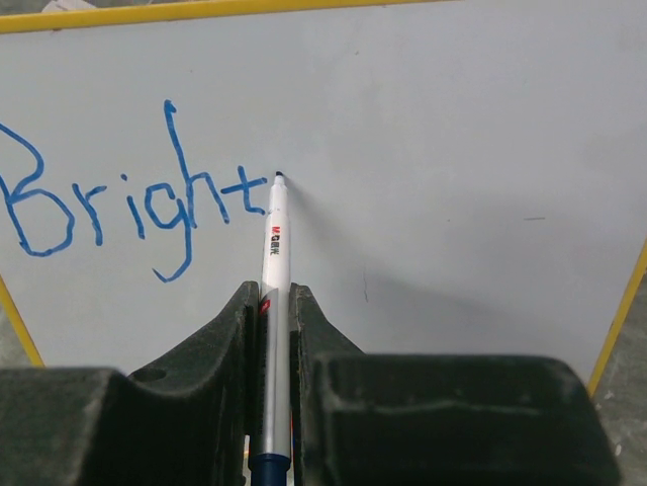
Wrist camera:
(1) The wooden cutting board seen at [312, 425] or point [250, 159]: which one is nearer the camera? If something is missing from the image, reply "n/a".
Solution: n/a
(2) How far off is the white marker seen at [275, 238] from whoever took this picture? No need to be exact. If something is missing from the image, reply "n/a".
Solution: Somewhere near 162 mm.
